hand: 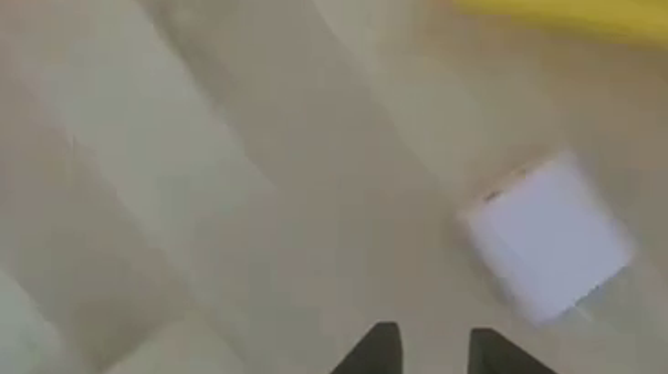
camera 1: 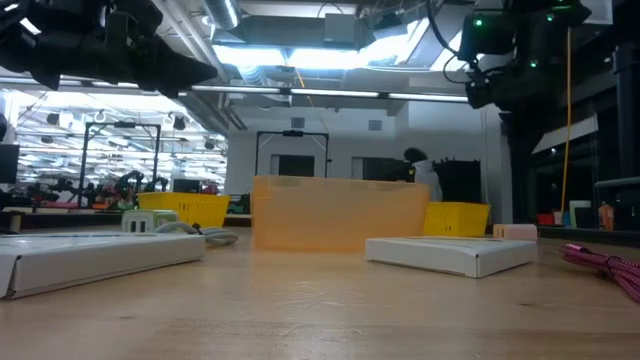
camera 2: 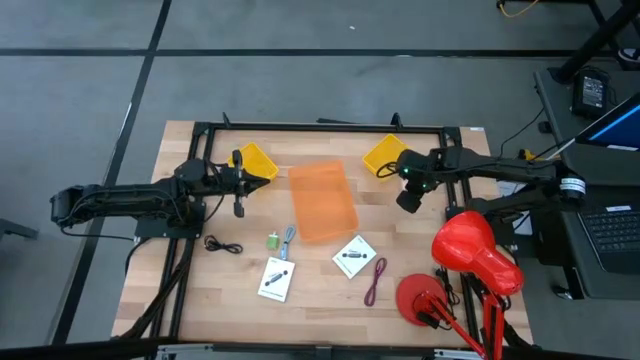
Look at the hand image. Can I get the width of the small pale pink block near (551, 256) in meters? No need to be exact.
approximately 0.04 m

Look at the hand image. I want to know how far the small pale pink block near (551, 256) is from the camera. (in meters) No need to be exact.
approximately 0.19 m

